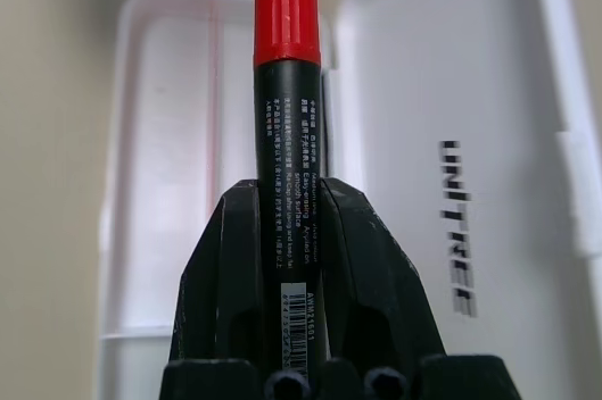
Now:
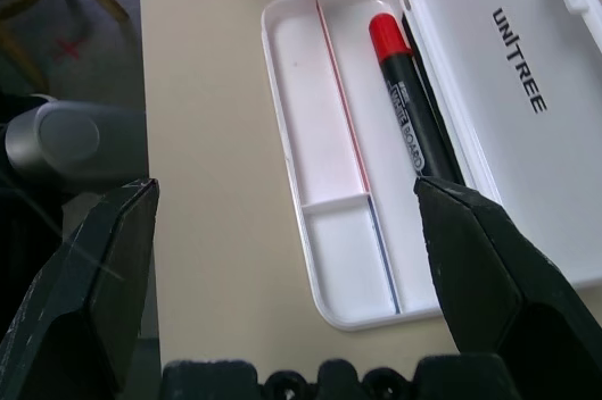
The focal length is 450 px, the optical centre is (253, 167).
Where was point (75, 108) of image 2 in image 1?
out of view
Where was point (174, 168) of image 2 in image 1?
out of view
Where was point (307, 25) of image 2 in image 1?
[191, 36]
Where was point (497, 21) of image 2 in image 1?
[445, 155]
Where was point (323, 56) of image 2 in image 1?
[201, 93]
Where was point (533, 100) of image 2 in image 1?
[460, 293]
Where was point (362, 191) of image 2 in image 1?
hidden
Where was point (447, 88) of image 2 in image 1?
hidden
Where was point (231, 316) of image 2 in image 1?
out of view
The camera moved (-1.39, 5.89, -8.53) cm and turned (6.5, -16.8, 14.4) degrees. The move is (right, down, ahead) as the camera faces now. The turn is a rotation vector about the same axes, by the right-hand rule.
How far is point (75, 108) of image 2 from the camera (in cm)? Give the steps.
Same point in image 1: out of view, so can't triangulate
Estimated depth ≈ 44.8 cm
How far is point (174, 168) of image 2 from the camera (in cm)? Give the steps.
Same point in image 1: out of view, so can't triangulate
Estimated depth ≈ 26.8 cm
